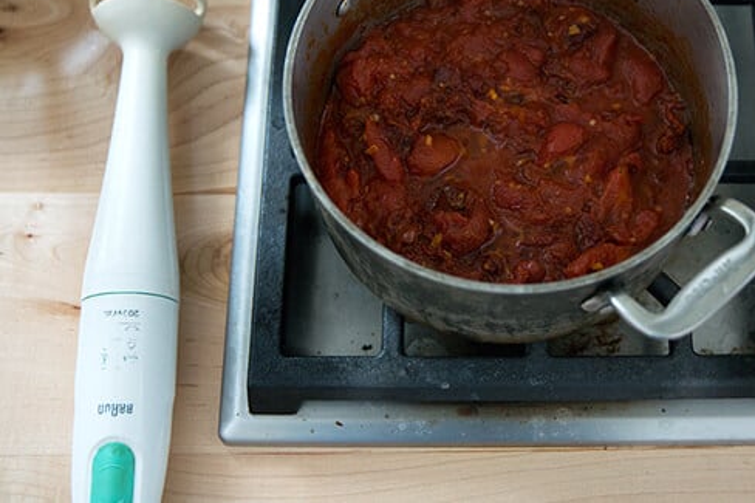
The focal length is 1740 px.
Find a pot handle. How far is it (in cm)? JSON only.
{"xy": [704, 280], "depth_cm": 82.2}
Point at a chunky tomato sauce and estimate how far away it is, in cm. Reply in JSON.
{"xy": [505, 136], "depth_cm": 93.6}
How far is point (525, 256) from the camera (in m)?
0.908
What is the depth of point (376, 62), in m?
0.951
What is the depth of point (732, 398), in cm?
93.2
